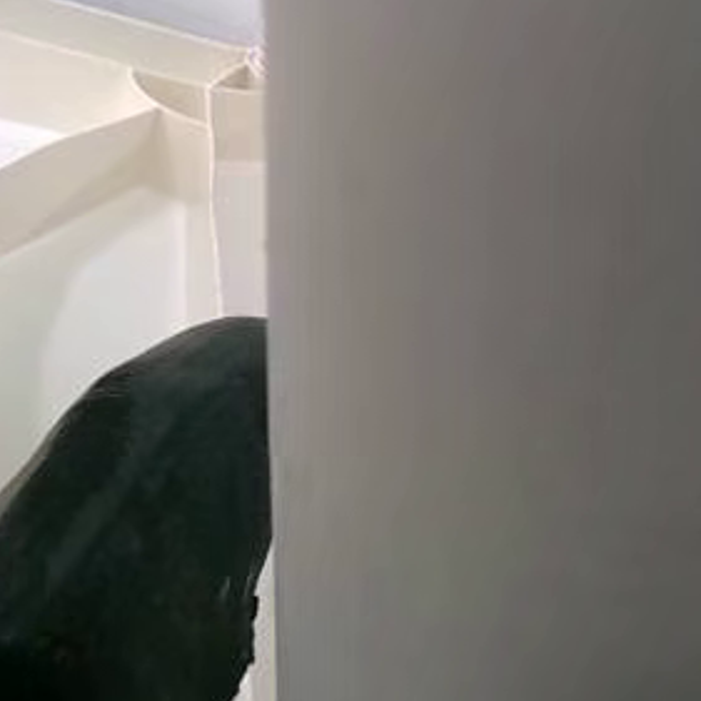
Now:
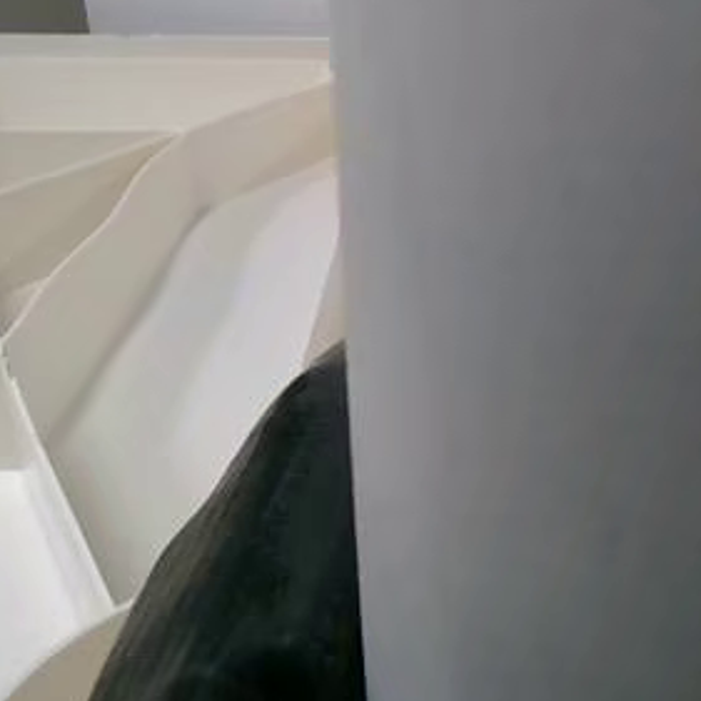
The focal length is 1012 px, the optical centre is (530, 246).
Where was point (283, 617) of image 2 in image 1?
on the gripper
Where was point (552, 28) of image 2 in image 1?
out of view
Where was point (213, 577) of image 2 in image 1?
on the gripper
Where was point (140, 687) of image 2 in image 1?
on the gripper
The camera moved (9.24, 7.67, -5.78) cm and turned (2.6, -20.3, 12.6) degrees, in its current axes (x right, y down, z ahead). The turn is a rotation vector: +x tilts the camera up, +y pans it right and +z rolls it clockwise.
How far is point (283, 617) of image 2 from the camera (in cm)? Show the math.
Same point in image 1: it moves with the camera, so can't triangulate
Depth ≈ 5.9 cm
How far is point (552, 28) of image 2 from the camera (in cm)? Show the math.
Same point in image 1: out of view, so can't triangulate
Depth ≈ 5.1 cm
